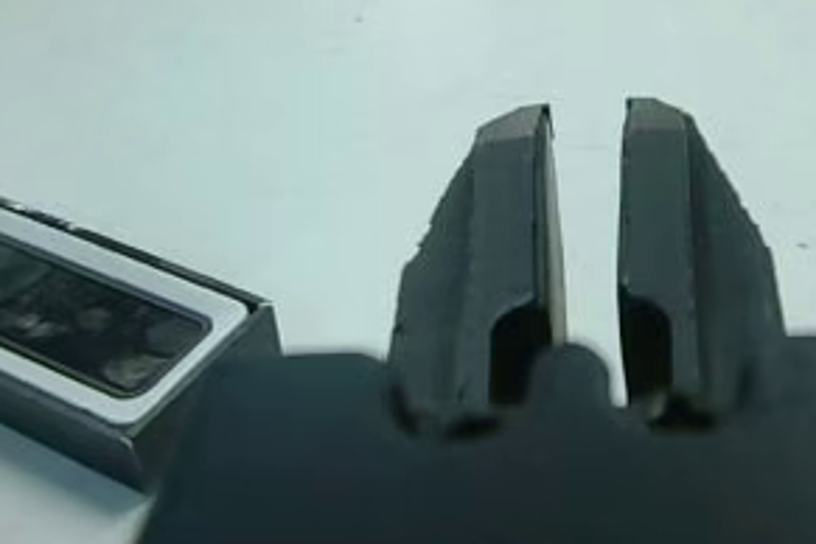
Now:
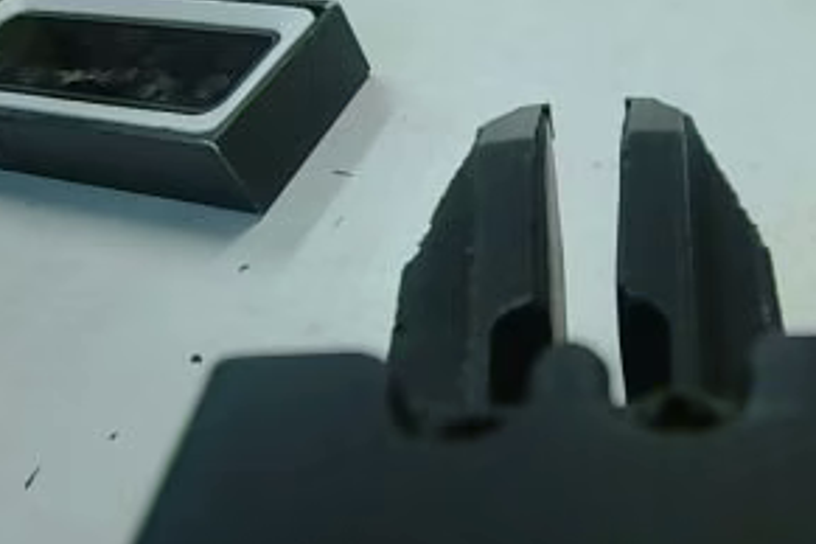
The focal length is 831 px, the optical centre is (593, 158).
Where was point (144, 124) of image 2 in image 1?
[68, 400]
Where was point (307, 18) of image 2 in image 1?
[239, 313]
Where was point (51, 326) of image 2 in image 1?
out of view
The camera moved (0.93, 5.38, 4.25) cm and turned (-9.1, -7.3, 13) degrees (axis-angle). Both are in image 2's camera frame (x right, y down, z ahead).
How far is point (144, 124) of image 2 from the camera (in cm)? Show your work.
In image 1: (68, 400)
Lens distortion: small
With the camera's turn undone = (68, 400) rotated by (9.1, 7.3, -13) degrees = (268, 341)
Disparity in y = 341 − 124 = 217 px
Pixels from centre = 341 − 158 = 183 px
Depth = (focal length × move down − pixels from centre × move ahead) / disparity = (831 × 5.38 − 183 × 4.25) / 217 = (4470.78 − 777.75) / 217 = 3693.03 / 217 = 17.0 cm
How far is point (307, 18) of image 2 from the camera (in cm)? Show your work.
In image 1: (239, 313)
Lens distortion: small
With the camera's turn undone = (239, 313) rotated by (9.1, 7.3, -13) degrees = (390, 236)
Disparity in y = 236 − 18 = 218 px
Pixels from centre = 236 − 158 = 78 px
Depth = (focal length × move down − pixels from centre × move ahead) / disparity = (831 × 5.38 − 78 × 4.25) / 218 = (4470.78 − 331.5) / 218 = 4139.28 / 218 = 19.0 cm
